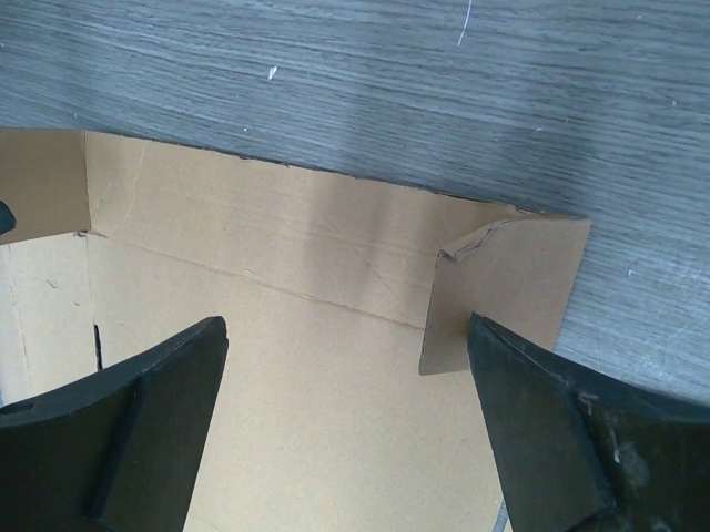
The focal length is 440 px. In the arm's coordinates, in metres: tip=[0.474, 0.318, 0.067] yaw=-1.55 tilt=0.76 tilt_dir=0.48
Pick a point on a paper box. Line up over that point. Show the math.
Paper box: pixel (334, 274)
Going straight down, the gripper lands at: (386, 291)
Gap right in the image ≈ -0.026 m
Gap up in the image ≈ 0.006 m
Image right, in the arm's axes = (cos(yaw), sin(yaw)) = (cos(-1.55), sin(-1.55)) = (0.021, -1.000)
Image up, in the arm's axes = (-sin(yaw), cos(yaw)) = (1.000, 0.021)
Move = gap right × image right + gap up × image up = -0.026 × (0.021, -1.000) + 0.006 × (1.000, 0.021) = (0.005, 0.026) m
Goal = tip + move = (0.474, 0.318) + (0.005, 0.026) = (0.479, 0.344) m
Distance to move = √(0.005² + 0.026²) = 0.026 m
Already lined up (within 0.02 m)? 0.026 ≥ 0.02, so no
